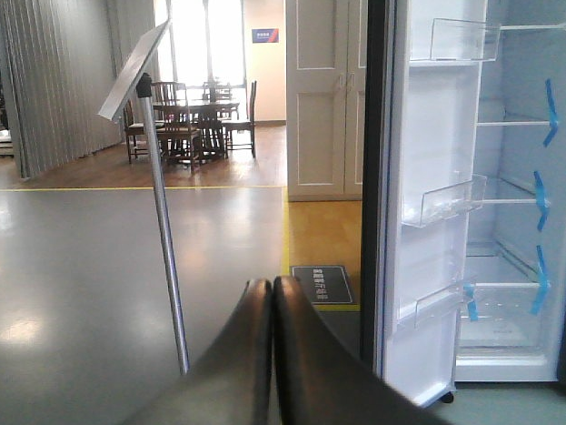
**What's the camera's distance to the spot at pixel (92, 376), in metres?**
Approximately 1.68 meters.

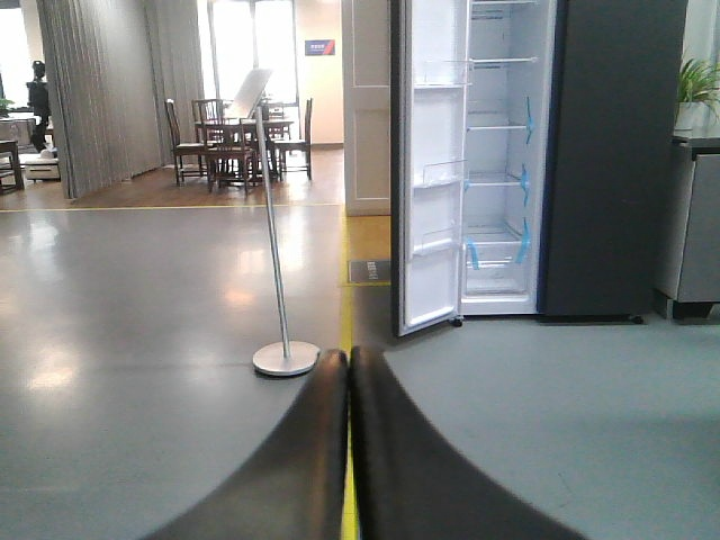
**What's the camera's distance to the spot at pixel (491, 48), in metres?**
Approximately 2.72 meters.

